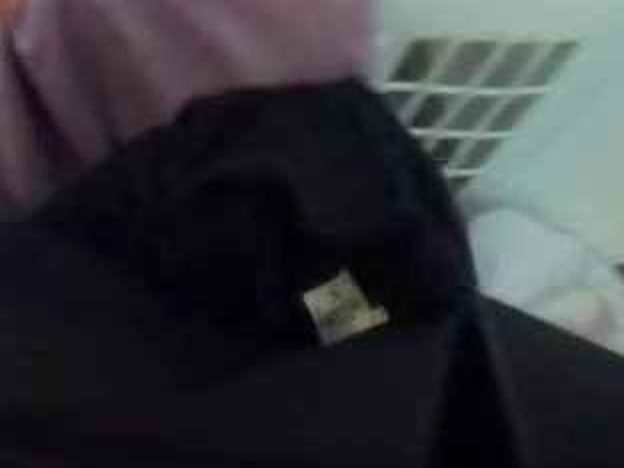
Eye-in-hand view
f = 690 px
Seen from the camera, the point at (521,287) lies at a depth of 35.5 cm.
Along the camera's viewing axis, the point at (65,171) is 23.8 cm out.
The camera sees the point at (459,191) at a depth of 38.3 cm.
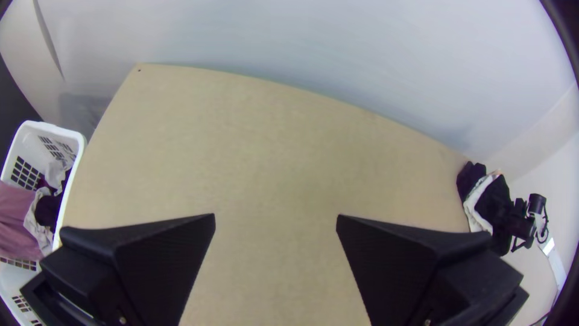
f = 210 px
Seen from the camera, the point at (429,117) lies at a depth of 50.2 cm.
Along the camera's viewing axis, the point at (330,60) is 39.8 cm out.
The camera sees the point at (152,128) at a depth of 33.2 cm.
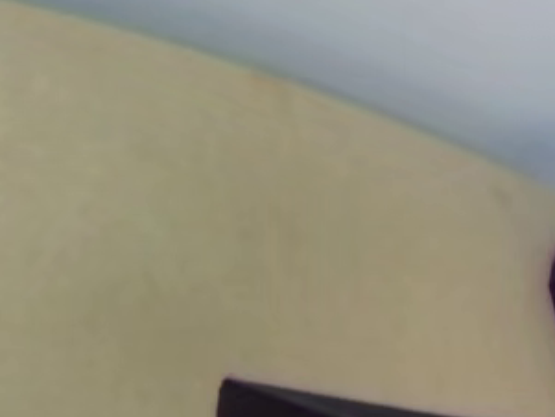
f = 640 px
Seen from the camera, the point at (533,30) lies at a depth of 60.3 cm.
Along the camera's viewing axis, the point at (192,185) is 43.7 cm out.
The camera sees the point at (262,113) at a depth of 51.4 cm.
